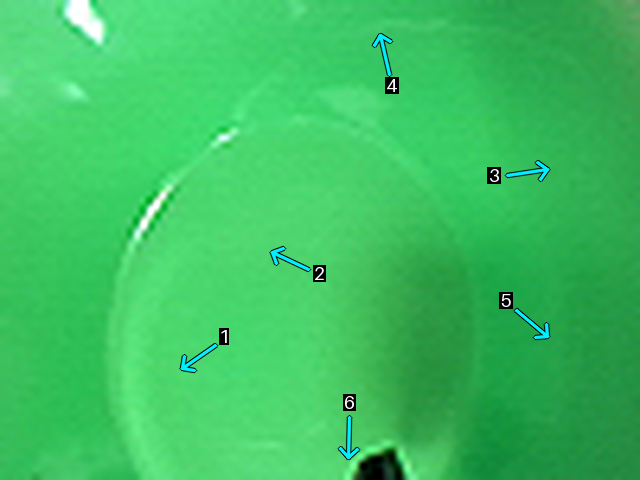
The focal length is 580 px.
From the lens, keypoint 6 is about 6.3 inches away.
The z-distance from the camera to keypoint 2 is 6.9 inches.
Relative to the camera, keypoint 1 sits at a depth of 7.5 inches.
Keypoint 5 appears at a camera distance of 4.8 inches.
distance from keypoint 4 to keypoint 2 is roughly 2.9 inches
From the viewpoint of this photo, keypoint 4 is 5.2 inches away.
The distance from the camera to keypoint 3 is 4.5 inches.
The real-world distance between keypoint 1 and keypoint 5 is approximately 4.6 inches.
